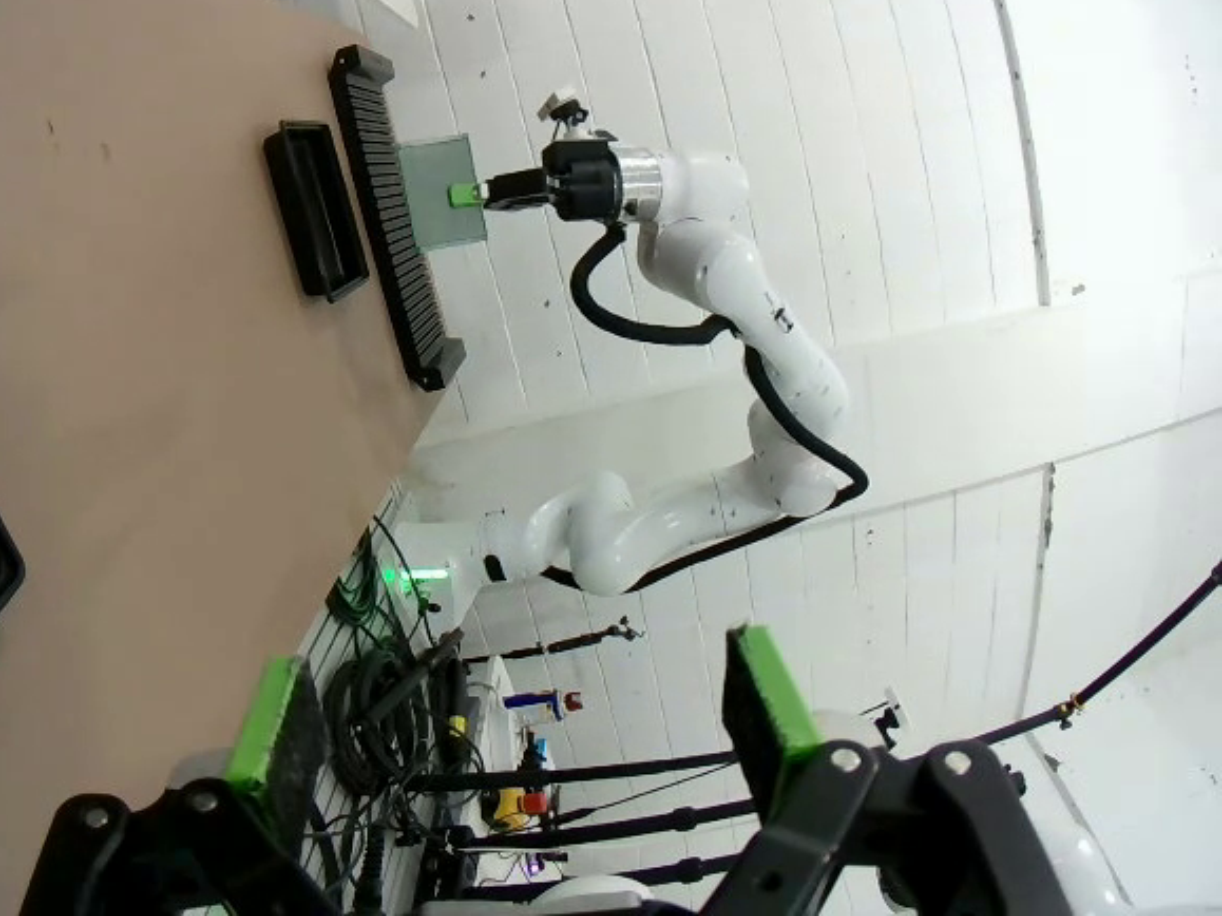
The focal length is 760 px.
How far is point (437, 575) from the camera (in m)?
1.161
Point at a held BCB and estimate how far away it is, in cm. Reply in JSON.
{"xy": [429, 191], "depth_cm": 79.4}
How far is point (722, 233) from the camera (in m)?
0.801
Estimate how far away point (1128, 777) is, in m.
2.377
